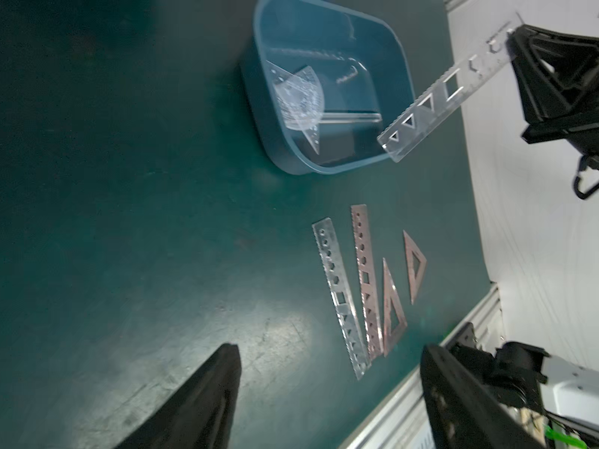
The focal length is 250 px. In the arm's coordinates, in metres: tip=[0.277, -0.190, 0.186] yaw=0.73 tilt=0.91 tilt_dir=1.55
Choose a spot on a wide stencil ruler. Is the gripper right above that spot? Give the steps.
Wide stencil ruler: pixel (324, 231)
Where the gripper would land: (203, 301)
Error right in the image ≈ 0.137 m
Error up in the image ≈ 0.067 m
Image right, in the arm's axes = (cos(yaw), sin(yaw)) = (cos(0.73), sin(0.73)) = (0.745, 0.667)
Image up, in the arm's axes = (-sin(yaw), cos(yaw)) = (-0.667, 0.745)
Move = error right · image right + error up · image up = 0.137 · (0.745, 0.667) + 0.067 · (-0.667, 0.745) = (0.057, 0.141) m
Target = tip + move = (0.277, -0.190) + (0.057, 0.141) = (0.334, -0.049) m
Length of the move = √(0.057² + 0.141²) = 0.152 m
Lined up (within 0.02 m)? 0.152 ≥ 0.02, so no
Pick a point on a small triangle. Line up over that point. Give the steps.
Small triangle: pixel (414, 251)
Where the gripper would land: (203, 301)
Error right in the image ≈ 0.340 m
Error up in the image ≈ 0.045 m
Image right, in the arm's axes = (cos(yaw), sin(yaw)) = (cos(0.73), sin(0.73)) = (0.745, 0.667)
Image up, in the arm's axes = (-sin(yaw), cos(yaw)) = (-0.667, 0.745)
Move = error right · image right + error up · image up = 0.340 · (0.745, 0.667) + 0.045 · (-0.667, 0.745) = (0.223, 0.260) m
Target = tip + move = (0.277, -0.190) + (0.223, 0.260) = (0.500, 0.070) m
Length of the move = √(0.223² + 0.260²) = 0.343 m
Lined up already (within 0.02 m)? 0.343 ≥ 0.02, so no
